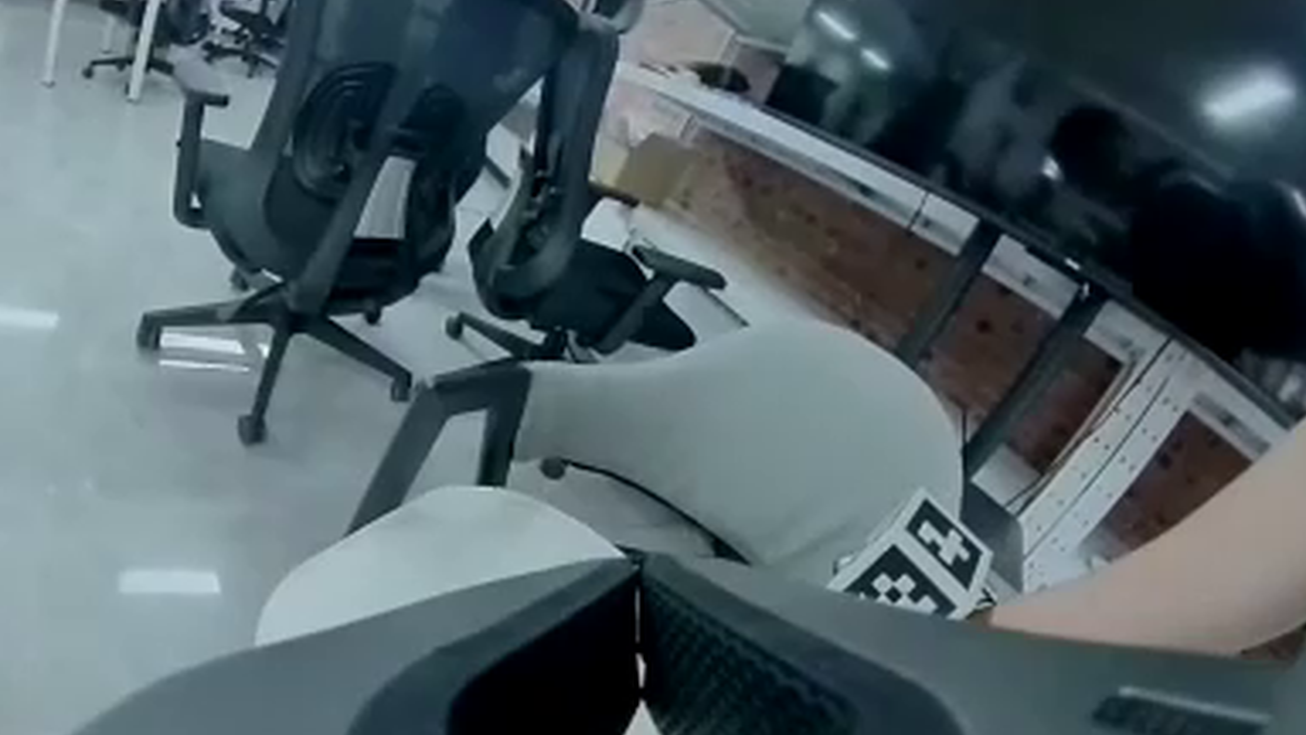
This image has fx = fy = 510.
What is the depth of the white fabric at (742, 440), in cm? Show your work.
Actual span ≈ 25.3 cm
Edges: (704, 526), (795, 324)
Apparent span = √((795 − 704)² + (526 − 324)²) = 222 px
Depth = focal length × actual span ÷ apparent span = 510 × 25.3 ÷ 222 = 58.1 cm
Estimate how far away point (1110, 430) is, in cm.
67.8
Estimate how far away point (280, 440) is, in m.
0.963
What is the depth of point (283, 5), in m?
3.108
